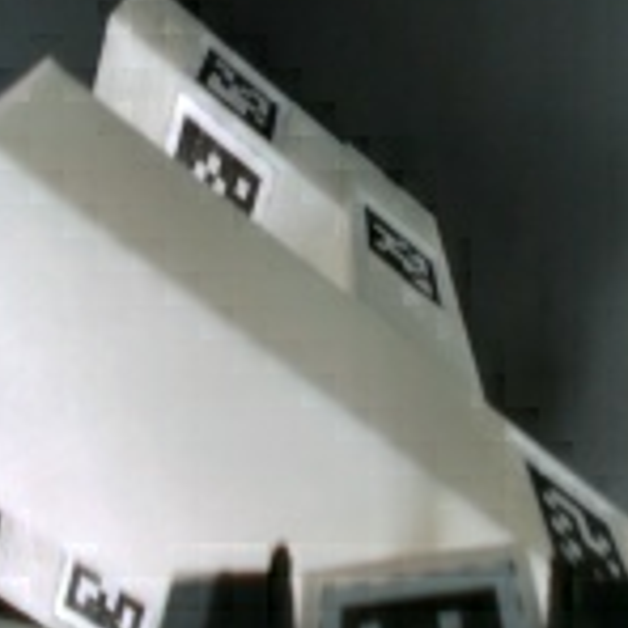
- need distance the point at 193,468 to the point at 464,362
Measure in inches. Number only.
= 2.5
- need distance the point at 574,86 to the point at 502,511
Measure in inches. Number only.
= 4.3
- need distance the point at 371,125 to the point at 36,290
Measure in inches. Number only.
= 4.5
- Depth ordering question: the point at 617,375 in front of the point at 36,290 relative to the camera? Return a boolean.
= false
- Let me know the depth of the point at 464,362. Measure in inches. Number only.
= 5.5
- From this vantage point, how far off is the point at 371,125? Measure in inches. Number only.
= 7.6
